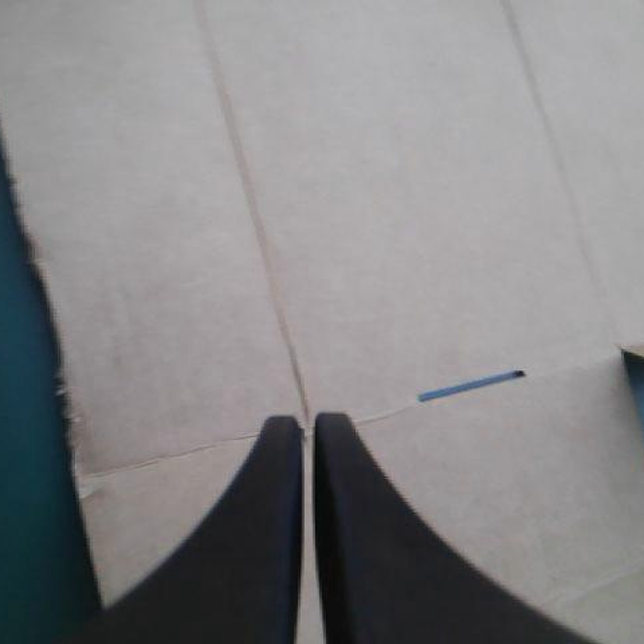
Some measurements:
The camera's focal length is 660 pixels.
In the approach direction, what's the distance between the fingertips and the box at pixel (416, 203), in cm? 23.1 cm
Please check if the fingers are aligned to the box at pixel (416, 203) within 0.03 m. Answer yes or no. No
